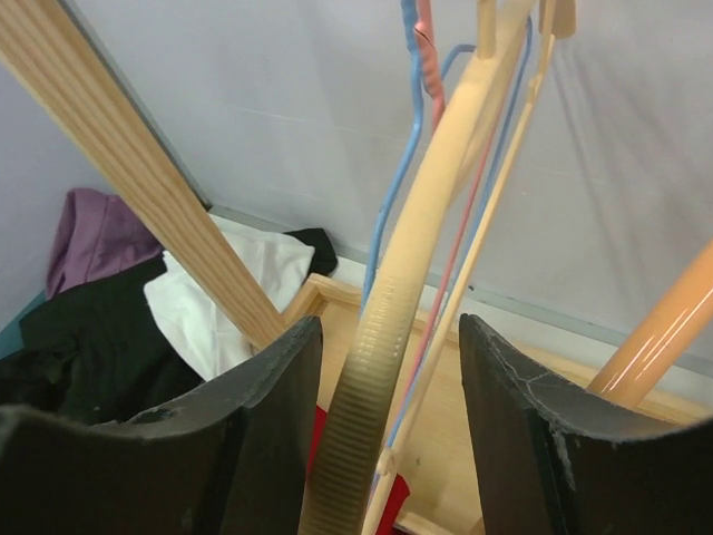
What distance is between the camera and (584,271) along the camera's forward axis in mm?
556

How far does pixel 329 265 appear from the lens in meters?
0.770

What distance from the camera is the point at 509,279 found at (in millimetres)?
642

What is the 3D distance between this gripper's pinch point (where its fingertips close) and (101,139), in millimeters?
300

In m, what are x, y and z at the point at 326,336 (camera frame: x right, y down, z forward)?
(-0.039, 0.096, 0.683)

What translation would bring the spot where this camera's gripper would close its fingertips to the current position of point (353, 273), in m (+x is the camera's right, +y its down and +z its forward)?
(-0.013, -0.008, 0.611)

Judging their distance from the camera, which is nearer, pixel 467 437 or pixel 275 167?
pixel 467 437

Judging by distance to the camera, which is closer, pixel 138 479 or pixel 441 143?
pixel 138 479

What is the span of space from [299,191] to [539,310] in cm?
39.3

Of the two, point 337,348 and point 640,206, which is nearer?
point 640,206

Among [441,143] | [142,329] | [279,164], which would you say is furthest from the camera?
[279,164]

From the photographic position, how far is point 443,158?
5.76 inches

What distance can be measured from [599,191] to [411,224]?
39.4 centimetres

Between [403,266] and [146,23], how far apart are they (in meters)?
0.623

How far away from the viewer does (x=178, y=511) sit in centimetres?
5.7

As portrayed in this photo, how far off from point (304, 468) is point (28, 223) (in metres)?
0.753

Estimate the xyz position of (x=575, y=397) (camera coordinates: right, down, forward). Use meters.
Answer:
(0.038, 0.022, 0.080)

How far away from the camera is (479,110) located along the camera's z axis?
0.517ft

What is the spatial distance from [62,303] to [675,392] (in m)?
0.790

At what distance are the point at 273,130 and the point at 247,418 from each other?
0.618m

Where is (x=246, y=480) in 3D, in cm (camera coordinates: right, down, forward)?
(-1.6, 3.1, 7.2)

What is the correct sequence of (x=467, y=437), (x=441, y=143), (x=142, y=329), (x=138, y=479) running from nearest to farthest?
(x=138, y=479), (x=441, y=143), (x=467, y=437), (x=142, y=329)

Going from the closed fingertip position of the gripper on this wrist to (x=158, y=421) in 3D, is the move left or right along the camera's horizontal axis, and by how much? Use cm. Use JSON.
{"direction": "left", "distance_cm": 3.9}

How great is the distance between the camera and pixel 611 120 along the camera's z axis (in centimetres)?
39.4

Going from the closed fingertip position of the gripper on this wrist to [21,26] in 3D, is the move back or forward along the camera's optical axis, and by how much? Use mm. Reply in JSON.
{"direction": "forward", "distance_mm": 146}

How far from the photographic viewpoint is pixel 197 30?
0.574 metres

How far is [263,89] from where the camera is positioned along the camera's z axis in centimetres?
59.5
